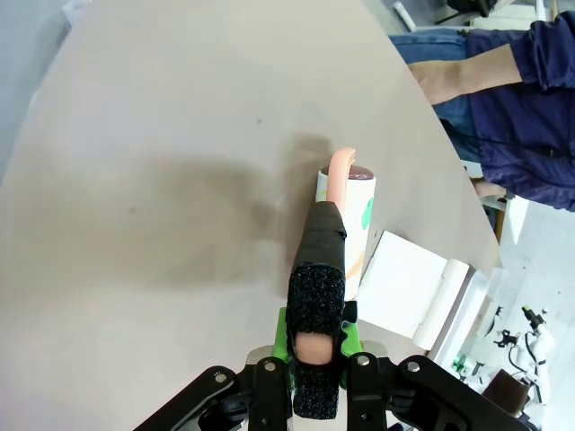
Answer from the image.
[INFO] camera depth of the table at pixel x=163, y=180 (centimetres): 17.7
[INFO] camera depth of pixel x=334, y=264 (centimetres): 11.7
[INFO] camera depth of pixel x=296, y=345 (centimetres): 11.6
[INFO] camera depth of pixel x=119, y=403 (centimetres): 18.2
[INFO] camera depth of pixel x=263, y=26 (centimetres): 19.3
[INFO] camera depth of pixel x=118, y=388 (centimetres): 17.9
